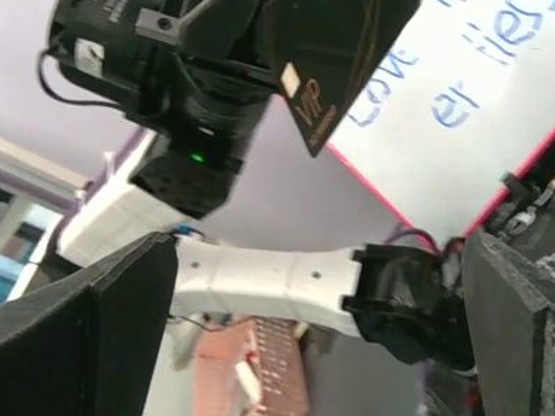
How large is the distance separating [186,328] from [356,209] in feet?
2.624

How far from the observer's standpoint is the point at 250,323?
97.3 cm

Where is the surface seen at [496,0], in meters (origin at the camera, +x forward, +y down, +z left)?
(0.581, -0.206, -0.217)

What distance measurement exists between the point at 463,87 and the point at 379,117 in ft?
0.343

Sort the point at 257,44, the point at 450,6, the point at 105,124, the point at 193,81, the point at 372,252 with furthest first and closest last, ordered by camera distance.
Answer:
the point at 105,124 → the point at 450,6 → the point at 372,252 → the point at 193,81 → the point at 257,44

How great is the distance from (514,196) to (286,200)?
33.4 centimetres

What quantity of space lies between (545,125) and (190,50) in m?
0.442

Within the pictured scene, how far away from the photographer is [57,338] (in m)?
0.094

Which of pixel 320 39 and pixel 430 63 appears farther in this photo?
pixel 430 63

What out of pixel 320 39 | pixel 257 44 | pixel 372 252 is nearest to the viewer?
pixel 320 39

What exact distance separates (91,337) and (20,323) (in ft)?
0.048

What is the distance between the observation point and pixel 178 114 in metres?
0.364

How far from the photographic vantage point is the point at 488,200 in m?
0.619

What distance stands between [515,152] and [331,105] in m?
0.467

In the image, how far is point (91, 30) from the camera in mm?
317

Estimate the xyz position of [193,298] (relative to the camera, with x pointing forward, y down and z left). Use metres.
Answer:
(0.587, 0.083, 0.075)

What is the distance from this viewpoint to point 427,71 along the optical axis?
2.097ft

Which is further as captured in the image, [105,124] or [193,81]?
[105,124]

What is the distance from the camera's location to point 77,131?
2.670 feet

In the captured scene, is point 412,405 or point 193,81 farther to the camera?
point 412,405

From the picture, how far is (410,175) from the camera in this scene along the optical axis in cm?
67.0

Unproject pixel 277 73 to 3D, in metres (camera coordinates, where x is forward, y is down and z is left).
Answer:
(0.214, -0.047, 0.000)

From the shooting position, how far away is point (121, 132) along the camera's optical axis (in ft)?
2.659
